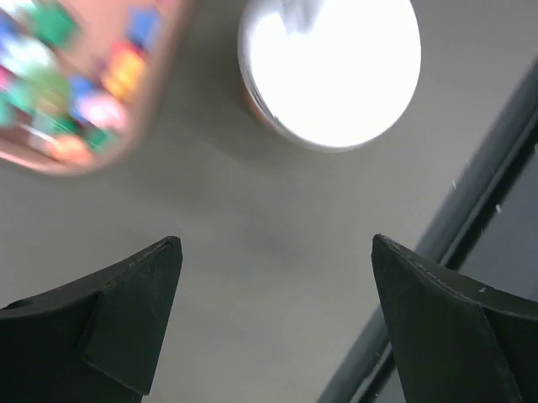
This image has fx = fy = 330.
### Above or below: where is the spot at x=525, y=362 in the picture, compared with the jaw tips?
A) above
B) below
B)

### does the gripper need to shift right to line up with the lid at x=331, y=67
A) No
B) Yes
B)

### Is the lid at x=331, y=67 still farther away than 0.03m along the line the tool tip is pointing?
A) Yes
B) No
A)

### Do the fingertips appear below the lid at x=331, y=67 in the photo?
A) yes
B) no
A)

